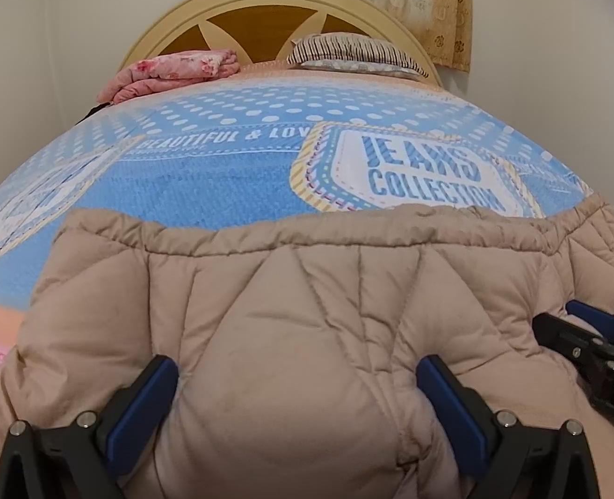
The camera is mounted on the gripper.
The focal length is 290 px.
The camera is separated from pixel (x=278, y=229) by 0.128 m.
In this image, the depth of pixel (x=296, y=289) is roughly 0.105 m.
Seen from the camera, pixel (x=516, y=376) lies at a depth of 0.086 m.
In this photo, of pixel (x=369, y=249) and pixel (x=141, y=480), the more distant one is pixel (x=369, y=249).
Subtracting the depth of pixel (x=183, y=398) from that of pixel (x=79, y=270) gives 0.025 m.
